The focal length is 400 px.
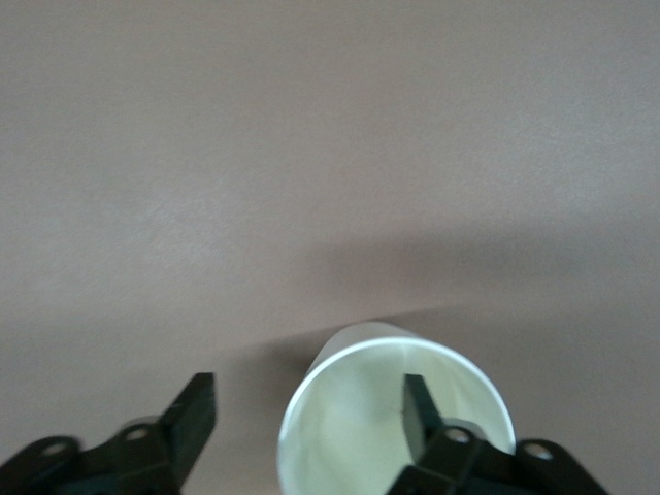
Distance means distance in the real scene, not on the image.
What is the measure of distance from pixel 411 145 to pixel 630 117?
0.118m

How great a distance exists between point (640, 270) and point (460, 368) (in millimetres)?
130

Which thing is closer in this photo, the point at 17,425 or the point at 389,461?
the point at 389,461

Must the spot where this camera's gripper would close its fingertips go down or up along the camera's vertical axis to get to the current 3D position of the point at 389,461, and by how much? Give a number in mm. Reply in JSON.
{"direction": "down", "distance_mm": 36}

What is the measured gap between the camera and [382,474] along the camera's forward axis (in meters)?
0.180

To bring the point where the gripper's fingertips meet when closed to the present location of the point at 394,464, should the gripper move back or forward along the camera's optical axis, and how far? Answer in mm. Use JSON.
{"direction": "forward", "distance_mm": 19}

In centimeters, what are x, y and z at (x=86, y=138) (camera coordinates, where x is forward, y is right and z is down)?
(20.5, -12.8, -5.9)

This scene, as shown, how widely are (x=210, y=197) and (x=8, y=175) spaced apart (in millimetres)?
105

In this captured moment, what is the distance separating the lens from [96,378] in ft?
0.680

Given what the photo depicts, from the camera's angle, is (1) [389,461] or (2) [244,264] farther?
(2) [244,264]

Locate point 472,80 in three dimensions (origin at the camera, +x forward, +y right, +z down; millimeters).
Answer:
(208, 73, -90)

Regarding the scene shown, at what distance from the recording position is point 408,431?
14.3 centimetres

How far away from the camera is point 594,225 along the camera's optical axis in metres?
0.211

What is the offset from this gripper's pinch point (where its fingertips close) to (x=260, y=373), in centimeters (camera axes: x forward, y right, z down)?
(4.5, -2.8, 0.2)

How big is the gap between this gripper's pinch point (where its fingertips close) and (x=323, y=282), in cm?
6.5

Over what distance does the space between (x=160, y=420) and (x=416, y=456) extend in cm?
8.1

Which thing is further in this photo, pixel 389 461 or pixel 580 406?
pixel 580 406

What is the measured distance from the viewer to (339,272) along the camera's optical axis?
0.685 ft

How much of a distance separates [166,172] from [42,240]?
7.3 centimetres

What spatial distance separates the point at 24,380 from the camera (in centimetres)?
20.7

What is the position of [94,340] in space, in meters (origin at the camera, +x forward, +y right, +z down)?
(0.207, -0.125, 0.046)

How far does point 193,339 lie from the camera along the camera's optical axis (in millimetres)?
208

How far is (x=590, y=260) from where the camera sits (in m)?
0.211

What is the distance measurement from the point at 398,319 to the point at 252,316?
77mm

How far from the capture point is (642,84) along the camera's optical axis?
0.210m
